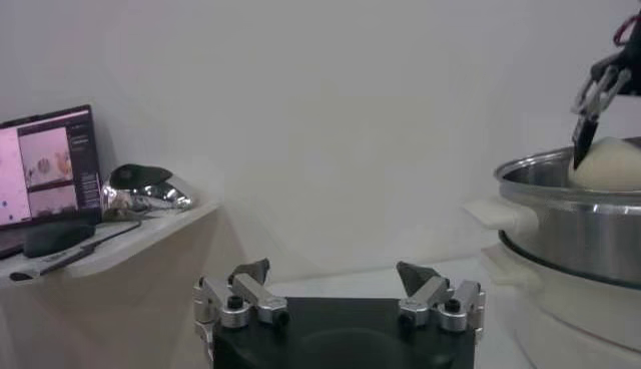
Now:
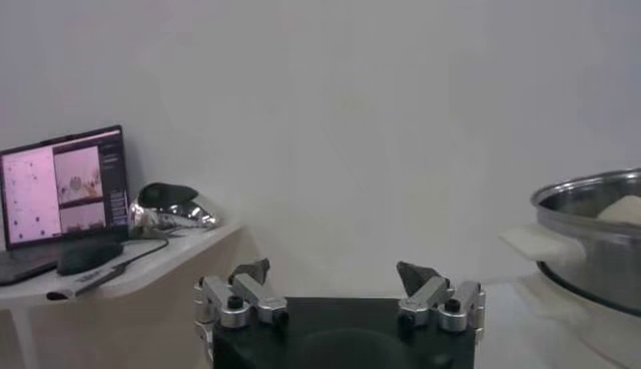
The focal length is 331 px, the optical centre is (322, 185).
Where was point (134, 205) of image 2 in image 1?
[106, 187]
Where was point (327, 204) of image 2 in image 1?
[303, 183]
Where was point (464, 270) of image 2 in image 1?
[437, 246]
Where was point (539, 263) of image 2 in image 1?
[500, 233]
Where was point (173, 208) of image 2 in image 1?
[148, 189]
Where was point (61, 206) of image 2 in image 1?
[29, 189]
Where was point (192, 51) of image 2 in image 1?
[162, 28]
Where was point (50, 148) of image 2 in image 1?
[14, 130]
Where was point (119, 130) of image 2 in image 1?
[88, 110]
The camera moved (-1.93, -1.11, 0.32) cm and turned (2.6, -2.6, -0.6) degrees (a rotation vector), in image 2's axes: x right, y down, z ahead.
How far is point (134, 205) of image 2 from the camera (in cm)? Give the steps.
Same point in image 1: (106, 187)
Lens distortion: small
Corrected for the turn = (106, 187) rotated by (-2.6, 2.6, 0.6) degrees = (127, 200)
Disparity in x = 127 - 134 = -7 px, too small to triangulate
Depth ~ 69.8 cm
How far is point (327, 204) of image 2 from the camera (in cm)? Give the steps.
Same point in image 1: (303, 183)
Lens distortion: small
Corrected for the turn = (303, 183) rotated by (-2.6, 2.6, 0.6) degrees = (318, 198)
Disparity in x = 318 - 327 = -9 px, too small to triangulate
Depth ~ 71.0 cm
